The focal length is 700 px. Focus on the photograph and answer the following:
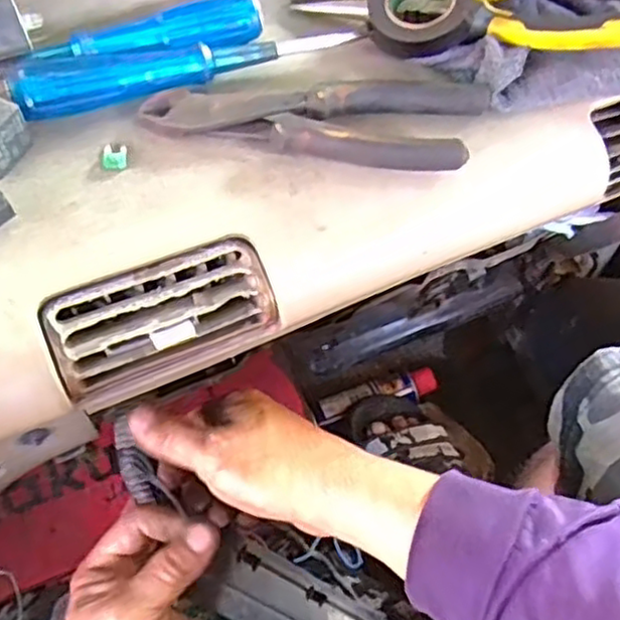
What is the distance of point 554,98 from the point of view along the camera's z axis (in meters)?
0.393

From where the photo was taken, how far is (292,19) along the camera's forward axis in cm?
41.6

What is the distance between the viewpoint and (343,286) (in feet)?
1.204

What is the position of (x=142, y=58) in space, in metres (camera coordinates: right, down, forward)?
(-0.088, -0.132, 0.365)

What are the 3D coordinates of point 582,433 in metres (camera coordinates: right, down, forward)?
(0.162, 0.073, 0.415)

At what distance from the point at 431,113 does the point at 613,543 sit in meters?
0.236

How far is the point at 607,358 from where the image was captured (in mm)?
426

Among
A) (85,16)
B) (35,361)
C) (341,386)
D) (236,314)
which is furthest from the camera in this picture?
(341,386)

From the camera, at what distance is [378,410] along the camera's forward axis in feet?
2.869

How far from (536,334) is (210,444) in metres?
0.659

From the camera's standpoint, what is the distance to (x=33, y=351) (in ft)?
1.041

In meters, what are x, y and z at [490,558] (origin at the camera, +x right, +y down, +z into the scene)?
(0.087, 0.119, 0.340)

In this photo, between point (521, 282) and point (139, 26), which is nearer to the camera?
point (139, 26)

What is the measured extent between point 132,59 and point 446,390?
676mm

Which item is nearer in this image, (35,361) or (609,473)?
(35,361)

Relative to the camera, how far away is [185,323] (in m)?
0.342

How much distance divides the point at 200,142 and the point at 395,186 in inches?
4.13

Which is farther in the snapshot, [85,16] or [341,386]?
[341,386]

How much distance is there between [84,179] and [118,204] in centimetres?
2.3

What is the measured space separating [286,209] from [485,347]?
65.4 centimetres

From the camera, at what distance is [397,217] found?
36.8cm

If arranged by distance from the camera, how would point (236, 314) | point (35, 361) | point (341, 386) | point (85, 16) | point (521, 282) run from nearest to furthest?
point (35, 361) < point (236, 314) < point (85, 16) < point (521, 282) < point (341, 386)

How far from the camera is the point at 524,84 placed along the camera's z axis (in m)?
0.393
